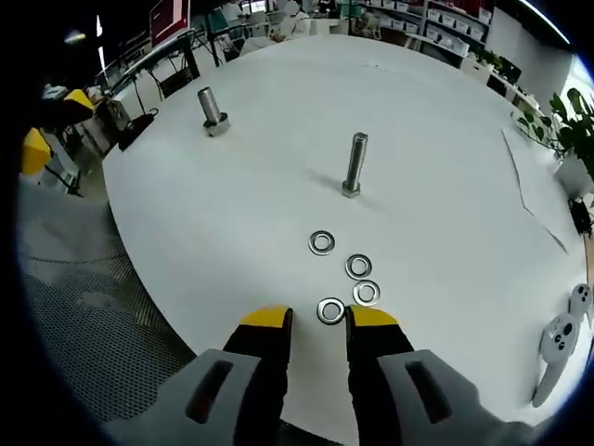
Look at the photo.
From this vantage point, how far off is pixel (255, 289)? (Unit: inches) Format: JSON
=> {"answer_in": 5.2}
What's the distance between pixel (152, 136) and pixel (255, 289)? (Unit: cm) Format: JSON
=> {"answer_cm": 36.4}
